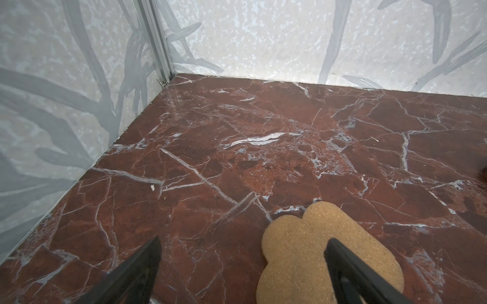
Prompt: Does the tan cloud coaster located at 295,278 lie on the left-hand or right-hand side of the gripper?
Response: right

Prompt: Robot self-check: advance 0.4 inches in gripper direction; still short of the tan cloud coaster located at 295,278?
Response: yes

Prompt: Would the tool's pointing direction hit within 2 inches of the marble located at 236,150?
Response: yes

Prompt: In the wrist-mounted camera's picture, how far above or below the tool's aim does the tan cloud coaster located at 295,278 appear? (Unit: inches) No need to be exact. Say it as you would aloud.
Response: three inches down

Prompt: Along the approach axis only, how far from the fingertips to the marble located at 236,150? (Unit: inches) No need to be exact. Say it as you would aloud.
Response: six inches

